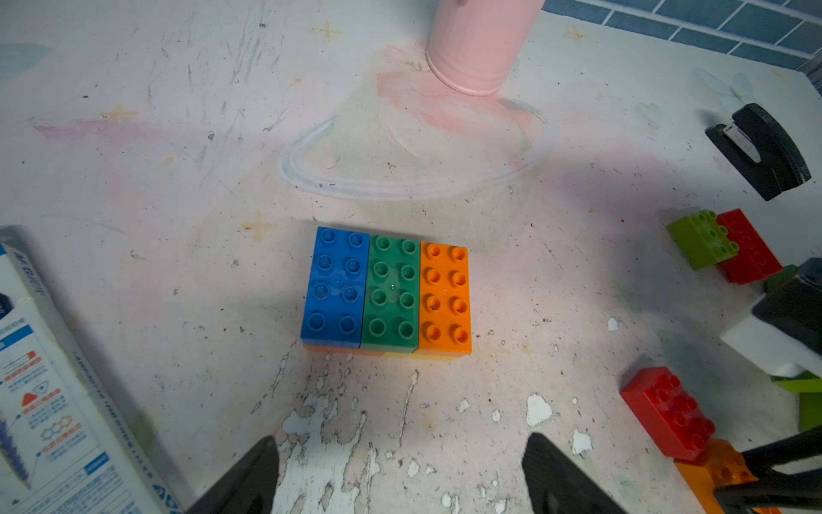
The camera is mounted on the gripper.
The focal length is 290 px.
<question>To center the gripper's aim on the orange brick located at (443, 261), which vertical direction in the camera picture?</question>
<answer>up</answer>
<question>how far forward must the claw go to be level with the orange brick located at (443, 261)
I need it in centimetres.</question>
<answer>10.4 cm</answer>
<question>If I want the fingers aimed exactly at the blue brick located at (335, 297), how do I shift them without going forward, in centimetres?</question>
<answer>3.8 cm to the left; 0.4 cm up</answer>
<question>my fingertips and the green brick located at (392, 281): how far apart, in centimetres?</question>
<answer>9.0 cm</answer>
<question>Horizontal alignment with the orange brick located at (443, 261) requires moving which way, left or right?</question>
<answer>right</answer>
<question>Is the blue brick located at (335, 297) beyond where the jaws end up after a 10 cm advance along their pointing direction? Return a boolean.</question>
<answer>false</answer>
